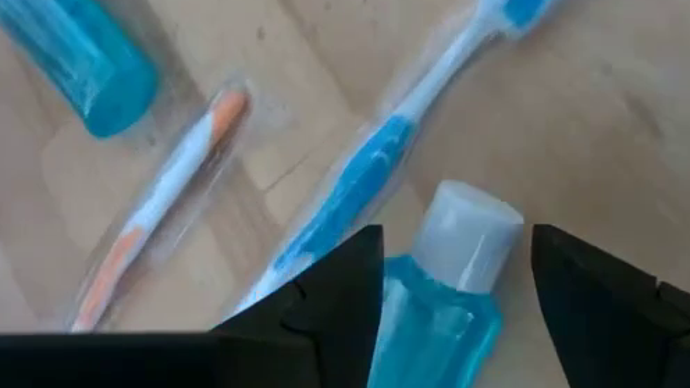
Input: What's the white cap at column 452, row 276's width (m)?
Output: 0.023 m
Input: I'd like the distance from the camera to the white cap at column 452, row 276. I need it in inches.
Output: 4.4 in
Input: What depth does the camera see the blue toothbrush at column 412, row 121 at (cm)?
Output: 12.6 cm
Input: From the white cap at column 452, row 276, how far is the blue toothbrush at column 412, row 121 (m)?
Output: 0.043 m
